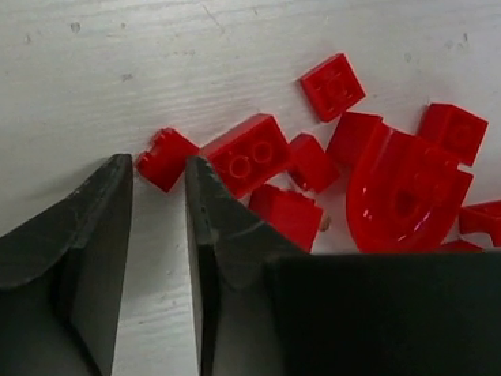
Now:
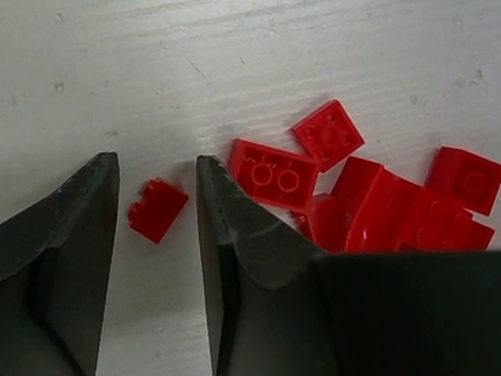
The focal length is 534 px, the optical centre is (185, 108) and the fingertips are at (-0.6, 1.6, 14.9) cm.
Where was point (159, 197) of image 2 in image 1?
[170, 148]
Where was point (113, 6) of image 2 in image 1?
out of view
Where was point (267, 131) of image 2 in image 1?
[276, 81]
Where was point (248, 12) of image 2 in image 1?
out of view
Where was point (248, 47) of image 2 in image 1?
out of view
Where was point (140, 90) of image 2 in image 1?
[156, 34]
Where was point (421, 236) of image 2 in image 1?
[416, 182]
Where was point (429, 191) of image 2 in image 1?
[422, 140]
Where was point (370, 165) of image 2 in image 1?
[369, 118]
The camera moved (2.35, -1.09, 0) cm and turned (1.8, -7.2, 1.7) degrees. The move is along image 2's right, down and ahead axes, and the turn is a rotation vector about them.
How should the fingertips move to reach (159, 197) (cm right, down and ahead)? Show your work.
In image 1: (170, 148)
Lens distortion: small
Without the rotation = (170, 148) rotated by (-1.8, 7.2, -1.7) degrees = (239, 165)
Disparity in x = 239 − 159 = 80 px
Pixels from centre = 239 − 185 = 54 px
Depth = (focal length × move right − pixels from centre × move ahead) / disparity = (534 × 2.35 − 54 × 0) / 80 = (1254.9 − 0) / 80 = 1254.9 / 80 = 15.7 cm
Right of the camera = (x − centre x) × depth / focal length = (159 − 185) × 15.7 / 534 = -0.8 cm
Down from the camera = (y − centre y) × depth / focal length = (197 − 108) × 15.7 / 534 = 2.6 cm
Offset = (right, down, depth) − fingertips = (-0.8, 2.6, 15.7) − (-0.6, 1.6, 14.9) = (-0.2, 1.0, 0.8) cm
Would closing now pinch that exact spot? maybe
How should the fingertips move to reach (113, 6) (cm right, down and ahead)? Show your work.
In image 1: out of view, so can't triangulate
Depth by eye ≈ 15.2 cm
Right of the camera = (x − centre x) × depth / focal length = (113 − 185) × 15.2 / 534 = -2.0 cm
Down from the camera = (y − centre y) × depth / focal length = (6 − 108) × 15.2 / 534 = -2.9 cm
Offset = (right, down, depth) − fingertips = (-2.0, -2.9, 15.2) − (-0.6, 1.6, 14.9) = (-1.4, -4.5, 0.3) cm
Would closing now pinch that exact spot? no
